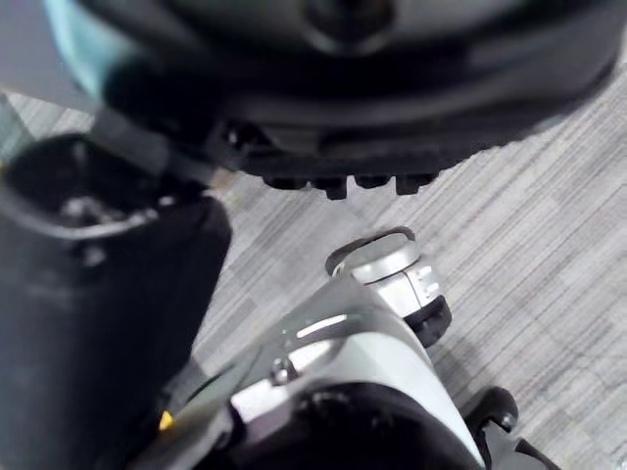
<question>Now determine: the surface at (x=522, y=164) or the surface at (x=75, y=289), which is farther from the camera?</question>
<answer>the surface at (x=522, y=164)</answer>
<question>Say whether the surface at (x=350, y=228) is located less than 25 cm from the camera that shot this. Answer yes or no.</question>
<answer>no</answer>
<question>How far away from the viewer does the surface at (x=499, y=282) sit?</question>
<answer>57.7 cm</answer>
<question>Checking: how far is the surface at (x=586, y=166) from my camera right now?</question>
<answer>54.2 cm</answer>
